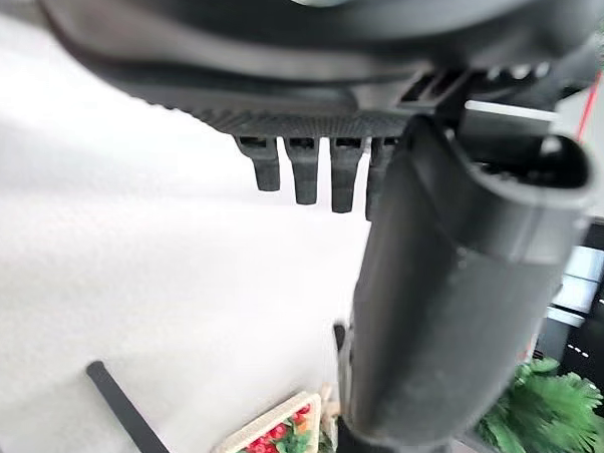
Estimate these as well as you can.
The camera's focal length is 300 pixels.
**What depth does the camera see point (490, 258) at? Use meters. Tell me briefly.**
Point (490, 258) is at a depth of 0.06 m.

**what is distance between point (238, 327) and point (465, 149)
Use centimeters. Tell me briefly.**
Point (465, 149) lies at a distance from point (238, 327) of about 98 cm.

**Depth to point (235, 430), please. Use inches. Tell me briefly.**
In camera coordinates, point (235, 430) has a depth of 41 in.

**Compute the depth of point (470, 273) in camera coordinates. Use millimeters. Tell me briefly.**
The depth of point (470, 273) is 58 mm.

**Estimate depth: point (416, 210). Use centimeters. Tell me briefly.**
In camera coordinates, point (416, 210) has a depth of 6 cm.

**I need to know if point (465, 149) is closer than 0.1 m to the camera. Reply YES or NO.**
YES

